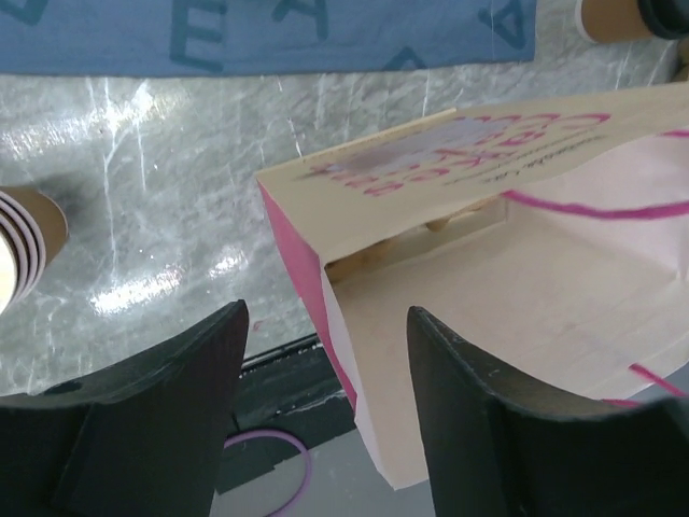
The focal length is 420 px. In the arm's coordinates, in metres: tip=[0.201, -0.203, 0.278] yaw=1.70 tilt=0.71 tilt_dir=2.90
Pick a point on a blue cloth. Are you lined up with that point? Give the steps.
Blue cloth: pixel (152, 38)
Where the gripper would land if it went straight down: (255, 218)
Offset right in the picture: about -0.078 m
Offset up in the picture: about 0.149 m
Picture right, in the arm's axes = (cos(yaw), sin(yaw)) = (cos(1.70), sin(1.70)) = (-0.129, 0.992)
Picture up, in the arm's axes = (-sin(yaw), cos(yaw)) = (-0.992, -0.129)
Move = offset right * picture right + offset up * picture up = -0.078 * (-0.129, 0.992) + 0.149 * (-0.992, -0.129) = (-0.138, -0.097) m
Goal = tip + move = (0.201, -0.203) + (-0.138, -0.097) = (0.063, -0.300) m
Length of the move = sqrt((-0.138)^2 + (-0.097)^2) = 0.169 m
Lined up (within 0.02 m)? 0.169 >= 0.02, so no
